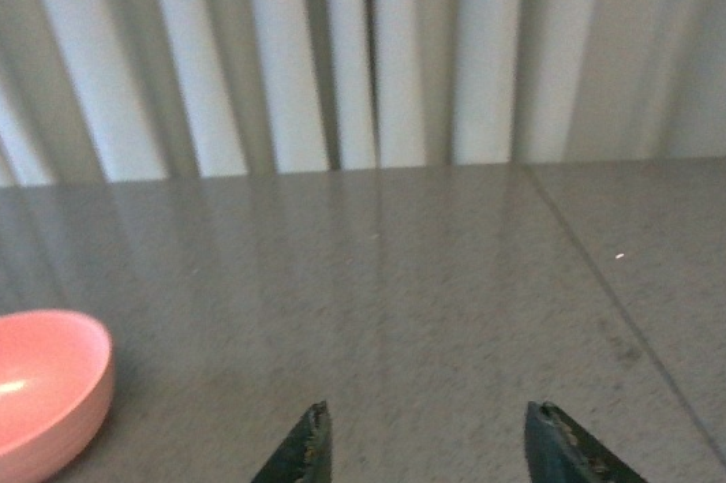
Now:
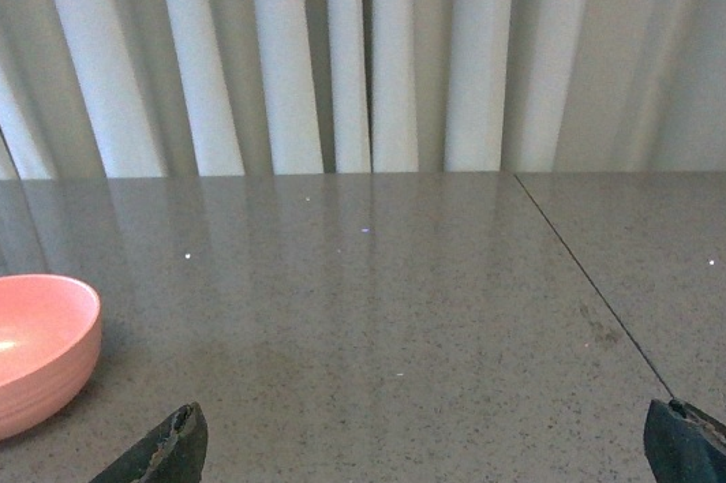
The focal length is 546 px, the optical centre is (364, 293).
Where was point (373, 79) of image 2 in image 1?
[377, 74]
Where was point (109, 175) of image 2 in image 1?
[110, 179]
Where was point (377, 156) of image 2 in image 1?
[383, 150]
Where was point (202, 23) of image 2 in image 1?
[199, 21]
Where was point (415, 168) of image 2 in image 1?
[423, 162]
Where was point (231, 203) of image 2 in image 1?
[236, 209]
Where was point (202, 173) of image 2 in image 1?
[205, 174]
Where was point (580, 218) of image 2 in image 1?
[595, 217]
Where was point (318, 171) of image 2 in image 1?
[323, 168]
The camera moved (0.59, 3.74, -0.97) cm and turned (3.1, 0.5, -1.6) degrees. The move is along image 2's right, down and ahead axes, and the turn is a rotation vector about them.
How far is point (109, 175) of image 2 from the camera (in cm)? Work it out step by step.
In image 1: (110, 179)
Lens distortion: small
Without the rotation = (110, 179) rotated by (-3.1, -0.5, 1.6) degrees = (110, 202)
Disparity in y = 202 - 175 = 27 px
Pixels from centre = 202 - 293 = -91 px
Depth = (focal length * move down - pixels from centre * move ahead) / disparity = (546 * 3.74 - (-91) * (-0.97)) / 27 = (2042.04 - 88.27) / 27 = 1953.77 / 27 = 72.4 cm
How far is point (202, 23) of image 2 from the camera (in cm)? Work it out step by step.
In image 1: (199, 21)
Lens distortion: small
Without the rotation = (199, 21) rotated by (-3.1, -0.5, 1.6) degrees = (205, 52)
Disparity in y = 52 - 23 = 29 px
Pixels from centre = 52 - 293 = -241 px
Depth = (focal length * move down - pixels from centre * move ahead) / disparity = (546 * 3.74 - (-241) * (-0.97)) / 29 = (2042.04 - 233.77) / 29 = 1808.27 / 29 = 62.4 cm
